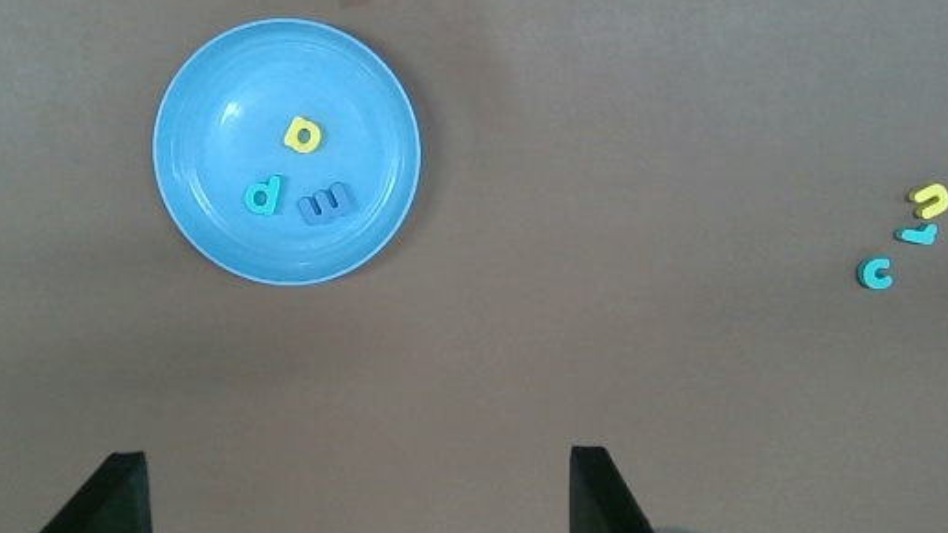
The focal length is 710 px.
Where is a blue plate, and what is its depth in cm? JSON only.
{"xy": [285, 135], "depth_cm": 54.5}
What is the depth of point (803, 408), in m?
0.573
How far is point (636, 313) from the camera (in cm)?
56.4
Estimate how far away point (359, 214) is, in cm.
54.9
